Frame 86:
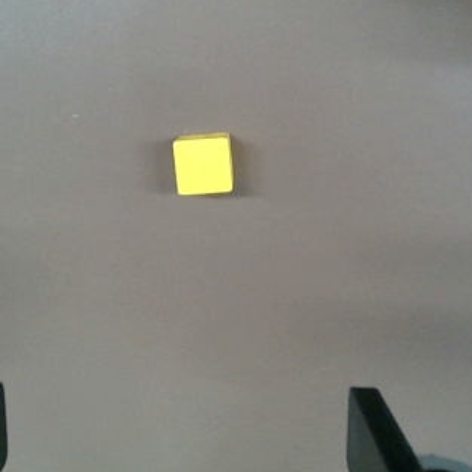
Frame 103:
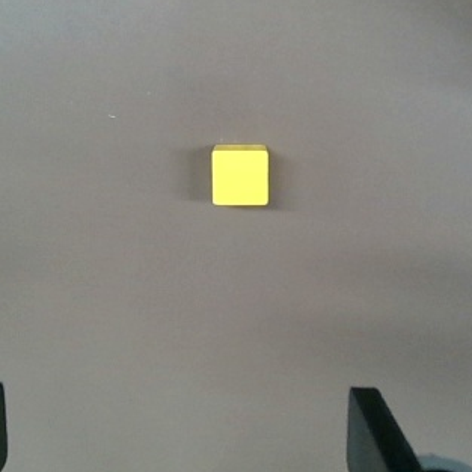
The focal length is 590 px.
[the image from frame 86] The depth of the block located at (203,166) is 0.526m.
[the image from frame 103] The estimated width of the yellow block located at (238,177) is 0.051m.
